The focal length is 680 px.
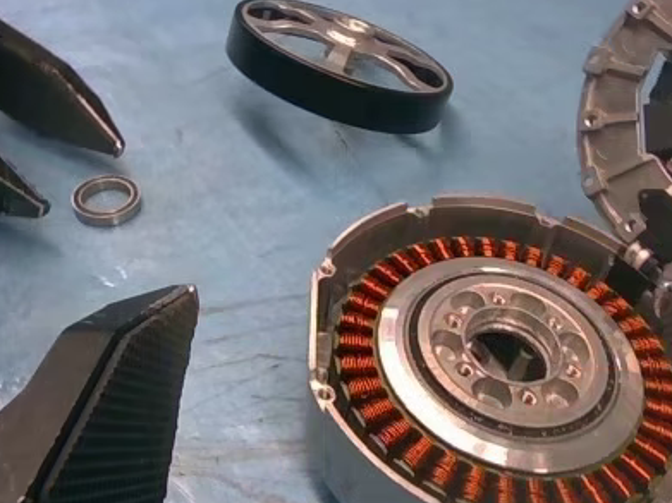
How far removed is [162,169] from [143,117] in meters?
0.032

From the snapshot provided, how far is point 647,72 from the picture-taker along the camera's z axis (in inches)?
6.75

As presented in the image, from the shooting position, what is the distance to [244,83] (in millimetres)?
276

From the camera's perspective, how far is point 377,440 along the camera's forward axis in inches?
5.40

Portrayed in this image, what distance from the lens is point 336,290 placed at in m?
0.167

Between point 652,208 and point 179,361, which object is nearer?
point 179,361

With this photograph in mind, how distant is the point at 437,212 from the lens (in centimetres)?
18.2

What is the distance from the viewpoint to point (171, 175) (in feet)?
0.763

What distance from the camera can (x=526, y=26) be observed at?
13.28 inches

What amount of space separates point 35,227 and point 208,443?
9.0cm

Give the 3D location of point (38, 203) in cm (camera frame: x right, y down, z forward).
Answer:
(-8.4, -1.4, 19.3)

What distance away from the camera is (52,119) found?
22.5 centimetres

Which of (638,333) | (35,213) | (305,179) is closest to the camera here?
(638,333)

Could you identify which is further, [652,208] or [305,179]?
[305,179]

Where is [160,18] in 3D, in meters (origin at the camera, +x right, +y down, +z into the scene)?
(-0.080, -0.107, 0.308)

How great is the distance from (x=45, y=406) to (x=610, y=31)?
6.57 inches

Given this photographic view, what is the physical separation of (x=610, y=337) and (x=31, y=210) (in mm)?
158

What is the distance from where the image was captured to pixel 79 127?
0.222m

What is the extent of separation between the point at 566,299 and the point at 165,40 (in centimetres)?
21.0

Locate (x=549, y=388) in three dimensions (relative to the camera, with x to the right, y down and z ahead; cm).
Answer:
(4.6, 3.0, 14.7)

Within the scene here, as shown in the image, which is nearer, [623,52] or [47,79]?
[623,52]

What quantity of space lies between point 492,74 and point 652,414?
19.3 centimetres

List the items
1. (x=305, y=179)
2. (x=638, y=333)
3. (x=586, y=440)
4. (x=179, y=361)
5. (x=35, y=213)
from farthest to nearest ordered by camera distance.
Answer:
(x=305, y=179), (x=35, y=213), (x=638, y=333), (x=586, y=440), (x=179, y=361)
